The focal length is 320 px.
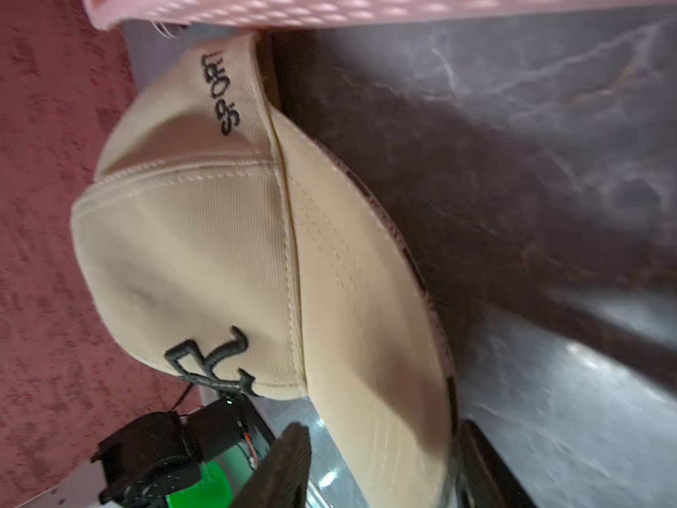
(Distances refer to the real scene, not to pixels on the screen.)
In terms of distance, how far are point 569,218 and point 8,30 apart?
68.2 centimetres

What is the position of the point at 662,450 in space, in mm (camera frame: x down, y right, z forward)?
(54, 95, 84)

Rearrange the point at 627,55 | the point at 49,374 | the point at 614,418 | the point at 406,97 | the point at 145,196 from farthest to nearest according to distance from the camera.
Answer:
the point at 49,374, the point at 145,196, the point at 406,97, the point at 614,418, the point at 627,55

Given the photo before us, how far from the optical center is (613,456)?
0.313ft

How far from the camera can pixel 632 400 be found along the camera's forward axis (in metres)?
0.087

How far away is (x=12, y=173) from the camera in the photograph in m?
0.517

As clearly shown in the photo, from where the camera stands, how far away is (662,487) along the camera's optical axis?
8.6 cm

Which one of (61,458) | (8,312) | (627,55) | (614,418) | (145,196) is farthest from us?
(61,458)

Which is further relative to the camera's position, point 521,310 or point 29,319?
point 29,319

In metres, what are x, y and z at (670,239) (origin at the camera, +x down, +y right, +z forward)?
(-0.003, 0.084, 0.072)

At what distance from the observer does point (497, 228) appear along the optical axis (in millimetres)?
109

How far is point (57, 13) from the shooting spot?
0.498m

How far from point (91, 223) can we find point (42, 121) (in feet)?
1.576

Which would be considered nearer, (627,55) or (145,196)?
(627,55)

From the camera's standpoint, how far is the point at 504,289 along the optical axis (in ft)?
0.369

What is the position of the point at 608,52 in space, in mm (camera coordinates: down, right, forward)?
(-47, 68, 74)

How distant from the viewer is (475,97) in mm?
104

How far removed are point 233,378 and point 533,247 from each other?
0.166m

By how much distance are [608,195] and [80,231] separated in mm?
229

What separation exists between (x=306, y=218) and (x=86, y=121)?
0.576 metres

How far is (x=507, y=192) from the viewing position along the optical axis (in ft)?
0.338

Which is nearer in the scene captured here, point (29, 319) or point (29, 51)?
point (29, 51)

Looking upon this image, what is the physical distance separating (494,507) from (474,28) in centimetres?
12.3
